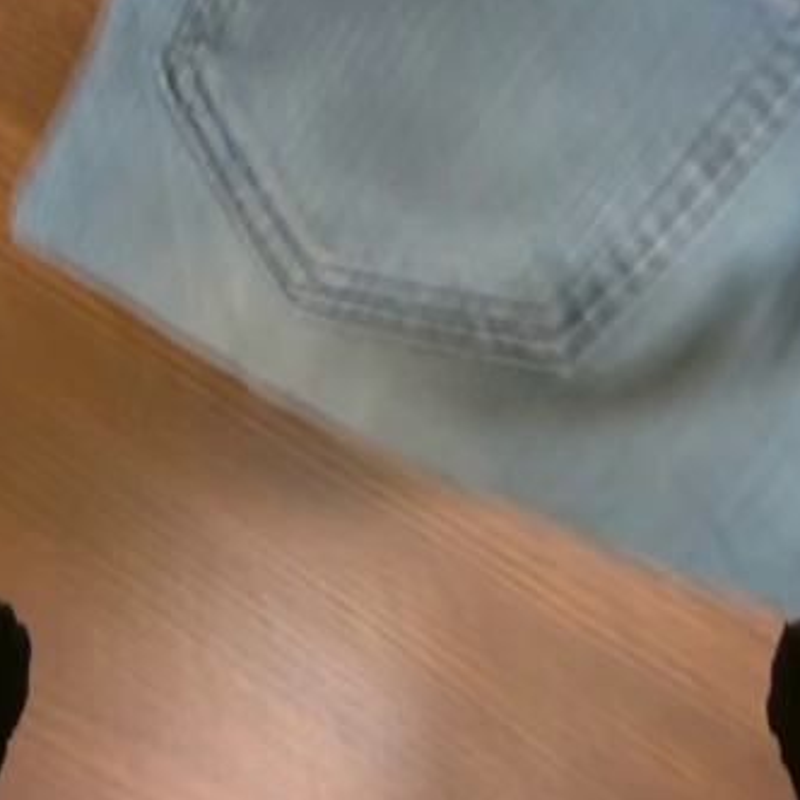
fingertips to the denim seen at [598, 203] = right 5.5 cm, up 1.7 cm, forward 14.9 cm
